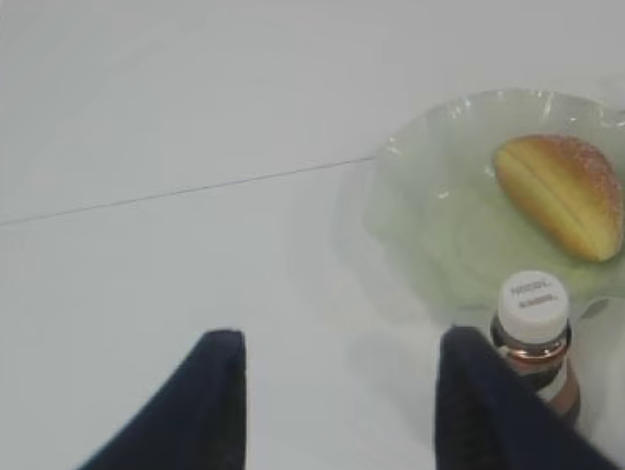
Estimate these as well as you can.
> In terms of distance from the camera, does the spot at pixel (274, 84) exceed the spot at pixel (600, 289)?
Yep
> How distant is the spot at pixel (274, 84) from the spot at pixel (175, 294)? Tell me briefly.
About 24.2cm.
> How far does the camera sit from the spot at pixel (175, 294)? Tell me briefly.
Depth: 61.8cm.
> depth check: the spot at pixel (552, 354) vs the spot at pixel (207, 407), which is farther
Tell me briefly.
That would be the spot at pixel (552, 354).
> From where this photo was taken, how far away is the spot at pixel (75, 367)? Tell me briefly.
Around 59.1cm.
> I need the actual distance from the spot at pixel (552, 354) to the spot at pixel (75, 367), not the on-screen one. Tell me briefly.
~34.6cm
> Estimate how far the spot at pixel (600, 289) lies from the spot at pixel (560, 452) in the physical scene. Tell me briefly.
Close to 47.6cm.
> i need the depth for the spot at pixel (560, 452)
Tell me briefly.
Approximately 8.6cm.
